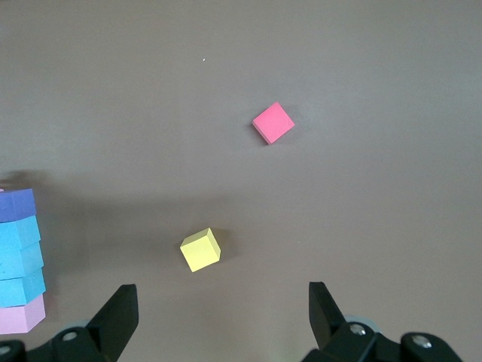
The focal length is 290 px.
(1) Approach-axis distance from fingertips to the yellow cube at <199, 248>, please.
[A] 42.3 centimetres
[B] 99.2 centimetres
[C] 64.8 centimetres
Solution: A
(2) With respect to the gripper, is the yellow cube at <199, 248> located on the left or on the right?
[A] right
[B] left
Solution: B
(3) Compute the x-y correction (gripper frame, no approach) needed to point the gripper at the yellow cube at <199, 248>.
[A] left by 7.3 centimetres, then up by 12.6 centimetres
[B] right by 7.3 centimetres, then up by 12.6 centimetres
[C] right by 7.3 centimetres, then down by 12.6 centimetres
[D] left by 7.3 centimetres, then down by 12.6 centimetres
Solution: D
